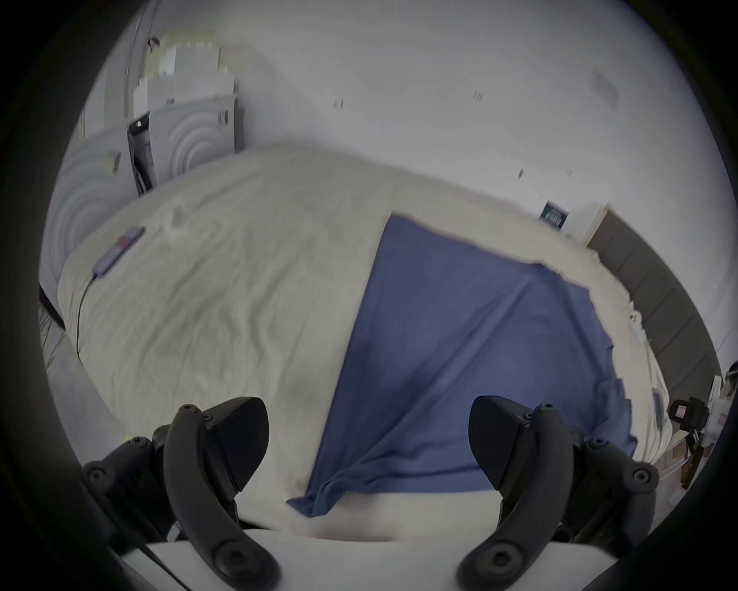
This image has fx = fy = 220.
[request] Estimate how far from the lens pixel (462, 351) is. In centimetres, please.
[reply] Around 26.3 cm.
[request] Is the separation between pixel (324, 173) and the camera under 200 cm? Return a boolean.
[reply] True
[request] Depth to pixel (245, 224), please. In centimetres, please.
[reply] Around 36.6 cm.
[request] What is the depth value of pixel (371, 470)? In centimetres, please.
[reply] Around 15.8 cm.
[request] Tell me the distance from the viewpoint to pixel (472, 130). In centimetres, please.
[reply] Around 75.8 cm.
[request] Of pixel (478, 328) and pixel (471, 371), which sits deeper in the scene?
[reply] Pixel (478, 328).
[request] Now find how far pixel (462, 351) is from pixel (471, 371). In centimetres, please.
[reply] Around 2.9 cm.
